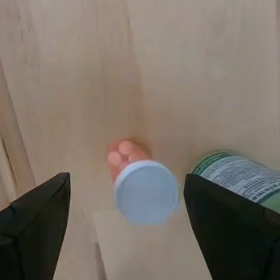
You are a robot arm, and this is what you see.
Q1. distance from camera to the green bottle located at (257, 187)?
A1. about 0.135 metres

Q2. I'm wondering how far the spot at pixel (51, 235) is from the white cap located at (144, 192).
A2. about 0.053 metres

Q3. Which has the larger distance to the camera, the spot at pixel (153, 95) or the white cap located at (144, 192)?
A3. the spot at pixel (153, 95)

